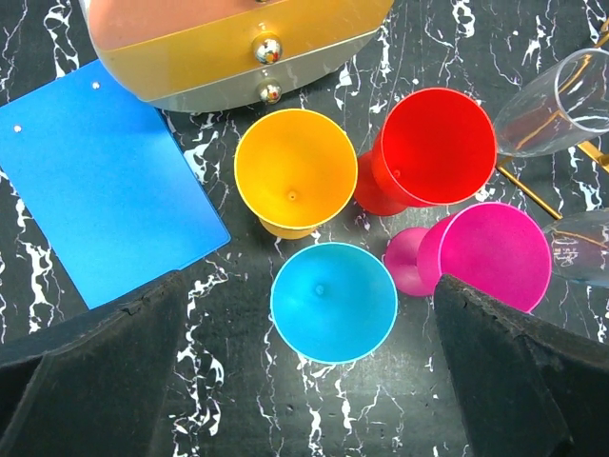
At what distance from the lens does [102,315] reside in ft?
0.331

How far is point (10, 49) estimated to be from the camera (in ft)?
1.448

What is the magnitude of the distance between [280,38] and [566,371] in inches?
12.16

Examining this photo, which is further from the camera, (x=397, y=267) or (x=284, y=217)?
(x=397, y=267)

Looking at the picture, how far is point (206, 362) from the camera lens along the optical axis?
0.428m

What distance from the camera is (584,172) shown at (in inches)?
18.19

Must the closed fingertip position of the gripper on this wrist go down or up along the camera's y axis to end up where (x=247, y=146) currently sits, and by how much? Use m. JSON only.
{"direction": "up", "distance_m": 0.077}

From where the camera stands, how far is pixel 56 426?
2.97 inches

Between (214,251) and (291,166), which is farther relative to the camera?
(214,251)

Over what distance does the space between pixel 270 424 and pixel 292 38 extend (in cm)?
36.9

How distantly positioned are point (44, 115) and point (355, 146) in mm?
321

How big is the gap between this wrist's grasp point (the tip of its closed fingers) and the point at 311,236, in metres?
0.293

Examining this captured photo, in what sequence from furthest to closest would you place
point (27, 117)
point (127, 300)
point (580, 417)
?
point (27, 117) → point (127, 300) → point (580, 417)

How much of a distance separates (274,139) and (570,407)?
272 millimetres

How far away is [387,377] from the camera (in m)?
0.435

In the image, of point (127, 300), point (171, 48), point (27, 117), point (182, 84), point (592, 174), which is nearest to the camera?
point (127, 300)

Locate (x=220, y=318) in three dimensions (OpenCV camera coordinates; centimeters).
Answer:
(-8.8, 9.4, 43.2)

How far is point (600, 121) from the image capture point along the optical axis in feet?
0.851

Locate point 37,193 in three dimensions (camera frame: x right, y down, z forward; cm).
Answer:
(-27.1, -3.5, 42.2)

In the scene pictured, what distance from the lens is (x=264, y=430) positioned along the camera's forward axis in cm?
42.6

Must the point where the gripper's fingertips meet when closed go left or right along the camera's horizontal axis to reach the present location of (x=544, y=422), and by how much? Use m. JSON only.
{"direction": "right", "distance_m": 0.044}

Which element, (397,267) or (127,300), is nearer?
(127,300)

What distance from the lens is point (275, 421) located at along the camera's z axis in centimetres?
42.7

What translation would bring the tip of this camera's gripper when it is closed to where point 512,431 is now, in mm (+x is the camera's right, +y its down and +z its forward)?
(45, 26, -60)

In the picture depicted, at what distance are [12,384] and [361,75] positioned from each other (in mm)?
452

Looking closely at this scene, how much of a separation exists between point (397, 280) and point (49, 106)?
40.1 cm

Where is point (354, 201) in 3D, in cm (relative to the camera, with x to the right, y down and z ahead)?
(5.5, -2.9, 44.7)
